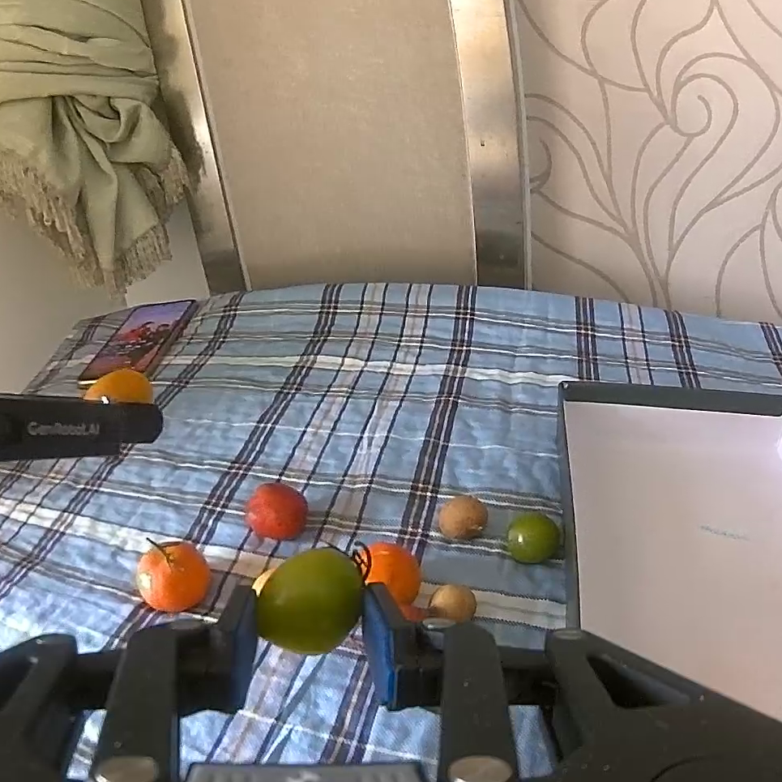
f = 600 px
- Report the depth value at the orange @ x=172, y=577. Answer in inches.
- 11.8 in
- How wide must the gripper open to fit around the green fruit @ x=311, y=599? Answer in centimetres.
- 2.2 cm
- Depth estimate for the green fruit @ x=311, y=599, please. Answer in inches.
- 5.1 in
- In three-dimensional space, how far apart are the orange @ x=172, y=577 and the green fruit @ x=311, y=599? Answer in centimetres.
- 18.8 cm
